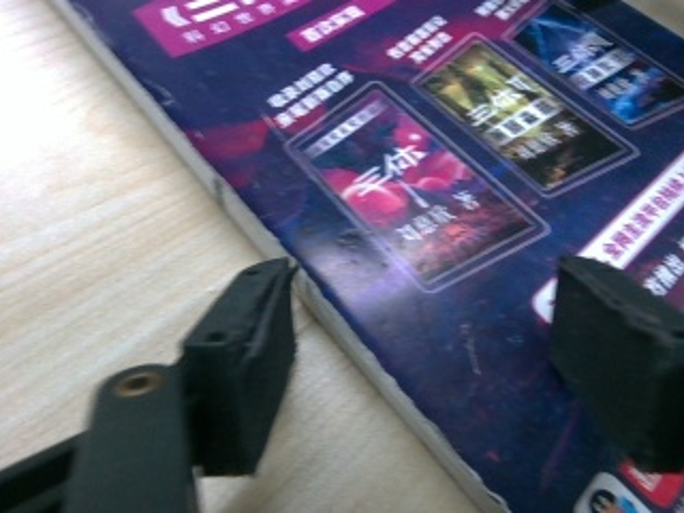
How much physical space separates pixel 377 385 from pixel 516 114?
0.309 ft

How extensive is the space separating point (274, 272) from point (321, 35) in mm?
100

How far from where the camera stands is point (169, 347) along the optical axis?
0.108m

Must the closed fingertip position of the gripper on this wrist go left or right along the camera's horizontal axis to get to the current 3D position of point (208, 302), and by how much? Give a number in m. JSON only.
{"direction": "left", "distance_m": 0.052}

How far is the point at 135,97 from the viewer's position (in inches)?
5.62

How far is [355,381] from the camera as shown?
0.106m

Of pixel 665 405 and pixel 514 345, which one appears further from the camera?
pixel 514 345

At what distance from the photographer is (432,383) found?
95mm

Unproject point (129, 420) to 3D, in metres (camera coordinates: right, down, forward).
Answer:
(-0.026, 0.020, 0.058)

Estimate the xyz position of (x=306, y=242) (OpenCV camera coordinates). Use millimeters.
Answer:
(-8, -3, 111)

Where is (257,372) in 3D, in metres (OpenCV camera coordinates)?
(-0.013, 0.018, 0.071)

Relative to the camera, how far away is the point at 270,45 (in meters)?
0.148

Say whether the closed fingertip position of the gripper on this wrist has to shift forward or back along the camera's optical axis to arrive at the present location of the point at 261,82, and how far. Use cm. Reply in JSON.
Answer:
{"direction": "forward", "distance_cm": 2.7}

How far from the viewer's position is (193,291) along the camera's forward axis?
4.55 inches

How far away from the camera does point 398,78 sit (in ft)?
0.478

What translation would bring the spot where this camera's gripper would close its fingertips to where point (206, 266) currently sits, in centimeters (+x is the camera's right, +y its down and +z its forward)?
(-5.4, -0.5, 0.7)

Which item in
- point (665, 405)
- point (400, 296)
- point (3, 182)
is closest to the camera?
point (665, 405)

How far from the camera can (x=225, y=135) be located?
0.126 meters

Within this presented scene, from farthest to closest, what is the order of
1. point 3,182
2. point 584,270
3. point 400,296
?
1. point 3,182
2. point 400,296
3. point 584,270

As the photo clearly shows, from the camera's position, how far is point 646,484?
86 millimetres

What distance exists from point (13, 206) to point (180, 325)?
0.184ft

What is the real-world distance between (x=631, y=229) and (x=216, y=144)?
4.45 inches

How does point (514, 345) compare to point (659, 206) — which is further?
point (659, 206)

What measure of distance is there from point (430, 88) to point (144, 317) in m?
0.104

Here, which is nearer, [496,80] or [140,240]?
[140,240]

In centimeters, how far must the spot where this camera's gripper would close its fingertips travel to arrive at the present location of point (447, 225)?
1.7

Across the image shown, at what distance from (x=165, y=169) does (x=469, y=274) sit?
88 millimetres
